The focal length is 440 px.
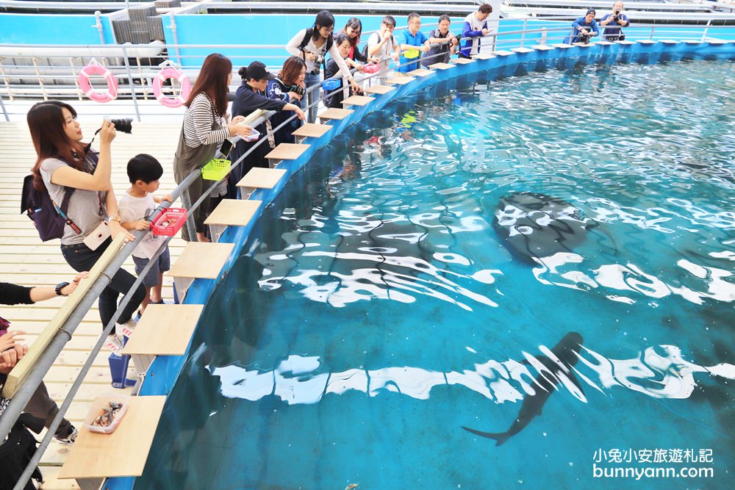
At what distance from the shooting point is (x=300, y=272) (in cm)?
466

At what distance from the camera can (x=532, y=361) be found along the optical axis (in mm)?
3746

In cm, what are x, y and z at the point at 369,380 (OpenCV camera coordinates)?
(1, 108, 352)

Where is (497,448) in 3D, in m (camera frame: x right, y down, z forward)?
(0.91, 1.41, 3.08)

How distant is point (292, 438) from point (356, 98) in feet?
22.2

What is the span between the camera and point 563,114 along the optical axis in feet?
32.4

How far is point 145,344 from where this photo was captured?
286cm

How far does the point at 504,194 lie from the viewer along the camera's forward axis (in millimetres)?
6430

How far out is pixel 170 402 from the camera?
320cm

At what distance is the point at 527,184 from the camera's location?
22.1 feet

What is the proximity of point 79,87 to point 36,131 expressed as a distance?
8.31 metres

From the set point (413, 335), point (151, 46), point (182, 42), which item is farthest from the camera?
point (182, 42)

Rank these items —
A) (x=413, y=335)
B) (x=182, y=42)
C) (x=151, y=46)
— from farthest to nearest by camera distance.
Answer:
(x=182, y=42) > (x=151, y=46) > (x=413, y=335)

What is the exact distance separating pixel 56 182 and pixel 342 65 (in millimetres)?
5606

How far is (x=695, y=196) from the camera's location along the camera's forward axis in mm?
6531

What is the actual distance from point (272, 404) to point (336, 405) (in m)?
0.47

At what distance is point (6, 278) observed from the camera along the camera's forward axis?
172 inches

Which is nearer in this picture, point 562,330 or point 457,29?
point 562,330

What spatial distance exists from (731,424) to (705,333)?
3.44ft

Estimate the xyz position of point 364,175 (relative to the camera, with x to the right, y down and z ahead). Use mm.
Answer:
(-51, -1062, 6816)

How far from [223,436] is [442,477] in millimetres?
1508

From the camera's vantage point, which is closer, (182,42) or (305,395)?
(305,395)

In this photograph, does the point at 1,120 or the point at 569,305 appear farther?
the point at 1,120
